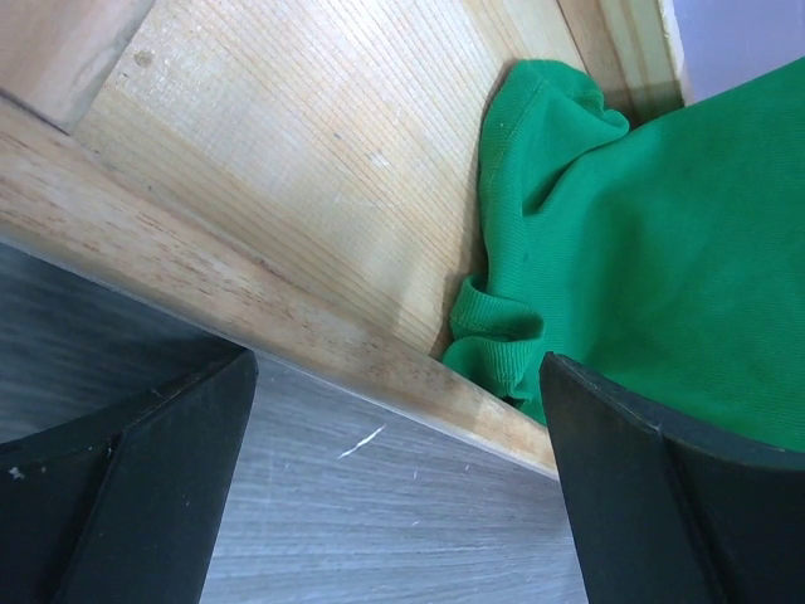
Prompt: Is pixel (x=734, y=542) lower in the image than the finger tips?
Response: Yes.

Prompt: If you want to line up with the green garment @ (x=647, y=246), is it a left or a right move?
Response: Right, that's it.

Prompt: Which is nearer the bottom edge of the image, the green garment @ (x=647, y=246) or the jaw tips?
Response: The jaw tips are nearer the bottom of the image than the green garment @ (x=647, y=246).

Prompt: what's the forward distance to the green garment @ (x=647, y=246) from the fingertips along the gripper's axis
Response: 98 millimetres more.

